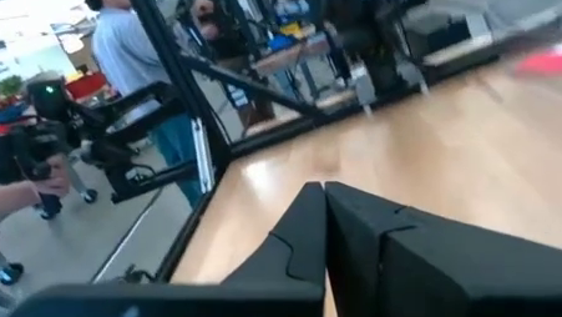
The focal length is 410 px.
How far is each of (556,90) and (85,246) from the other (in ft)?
10.893

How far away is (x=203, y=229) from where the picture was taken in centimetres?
61.3

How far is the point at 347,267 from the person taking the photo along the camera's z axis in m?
0.083

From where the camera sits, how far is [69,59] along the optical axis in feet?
14.042

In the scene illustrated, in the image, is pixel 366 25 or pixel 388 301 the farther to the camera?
pixel 366 25

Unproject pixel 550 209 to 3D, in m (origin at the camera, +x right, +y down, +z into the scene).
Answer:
(0.234, 0.044, 0.344)

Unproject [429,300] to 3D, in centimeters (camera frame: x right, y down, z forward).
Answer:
(1.8, 1.7, 5.0)

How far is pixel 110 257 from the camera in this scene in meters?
2.806

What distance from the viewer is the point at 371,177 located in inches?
20.87

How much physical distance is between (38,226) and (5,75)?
1534mm

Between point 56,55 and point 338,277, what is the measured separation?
4.864 m

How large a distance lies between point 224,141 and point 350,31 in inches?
13.15

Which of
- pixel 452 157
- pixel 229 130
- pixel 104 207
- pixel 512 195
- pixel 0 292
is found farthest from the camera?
pixel 104 207

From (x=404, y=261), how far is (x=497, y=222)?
0.344m

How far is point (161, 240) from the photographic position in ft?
9.090

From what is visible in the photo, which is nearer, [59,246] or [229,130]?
[229,130]

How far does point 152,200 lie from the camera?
3523mm

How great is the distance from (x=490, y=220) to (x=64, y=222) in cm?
424.2

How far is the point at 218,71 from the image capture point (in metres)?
0.762

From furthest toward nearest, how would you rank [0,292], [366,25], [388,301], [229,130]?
[0,292] → [229,130] → [366,25] → [388,301]

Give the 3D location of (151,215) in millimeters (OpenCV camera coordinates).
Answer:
(-1040, 452, 3269)

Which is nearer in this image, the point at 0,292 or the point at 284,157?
the point at 284,157

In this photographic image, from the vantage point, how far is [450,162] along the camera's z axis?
48.0 cm
